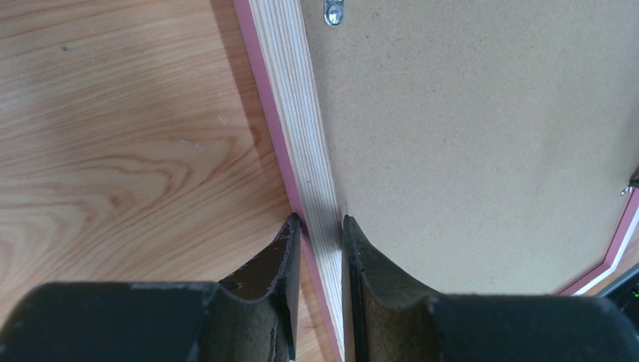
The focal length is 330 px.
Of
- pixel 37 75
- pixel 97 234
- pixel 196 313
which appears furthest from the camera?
pixel 97 234

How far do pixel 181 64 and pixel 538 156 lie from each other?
0.221m

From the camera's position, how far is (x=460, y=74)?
15.7 centimetres

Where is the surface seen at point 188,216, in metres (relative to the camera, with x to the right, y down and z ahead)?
(-0.055, 0.013, 0.131)

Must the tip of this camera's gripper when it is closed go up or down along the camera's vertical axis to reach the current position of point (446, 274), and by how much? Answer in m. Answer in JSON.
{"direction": "down", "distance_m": 0.047}

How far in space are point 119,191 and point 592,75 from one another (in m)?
0.269

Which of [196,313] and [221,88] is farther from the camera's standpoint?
[221,88]

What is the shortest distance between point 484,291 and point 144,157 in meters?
0.268

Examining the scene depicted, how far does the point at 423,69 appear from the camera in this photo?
147mm

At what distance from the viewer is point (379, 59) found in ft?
0.445

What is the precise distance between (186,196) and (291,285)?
7.3 cm

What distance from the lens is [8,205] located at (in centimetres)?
10.2

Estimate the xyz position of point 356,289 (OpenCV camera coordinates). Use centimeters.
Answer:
(0.7, 2.3, 7.2)

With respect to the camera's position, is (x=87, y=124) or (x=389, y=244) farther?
(x=389, y=244)

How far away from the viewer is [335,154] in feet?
0.483

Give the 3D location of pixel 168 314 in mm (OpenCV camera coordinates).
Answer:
(-16, 13, 32)

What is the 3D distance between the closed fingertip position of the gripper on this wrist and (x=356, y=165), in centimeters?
3.1

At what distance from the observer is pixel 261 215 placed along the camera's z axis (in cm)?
14.7

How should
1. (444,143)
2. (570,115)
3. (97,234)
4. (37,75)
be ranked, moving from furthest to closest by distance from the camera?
(570,115) → (444,143) → (97,234) → (37,75)

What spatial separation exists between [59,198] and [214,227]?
5.3cm

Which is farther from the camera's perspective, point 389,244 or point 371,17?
point 389,244

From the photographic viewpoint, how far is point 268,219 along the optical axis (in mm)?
149

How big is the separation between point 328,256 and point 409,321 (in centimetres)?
12.2

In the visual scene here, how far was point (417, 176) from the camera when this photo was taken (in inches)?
6.91

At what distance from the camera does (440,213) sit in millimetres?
198

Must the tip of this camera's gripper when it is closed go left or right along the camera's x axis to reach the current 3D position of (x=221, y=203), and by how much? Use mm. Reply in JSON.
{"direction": "left", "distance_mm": 42}

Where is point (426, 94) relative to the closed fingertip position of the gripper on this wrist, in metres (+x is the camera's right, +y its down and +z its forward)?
(0.049, -0.060, 0.004)
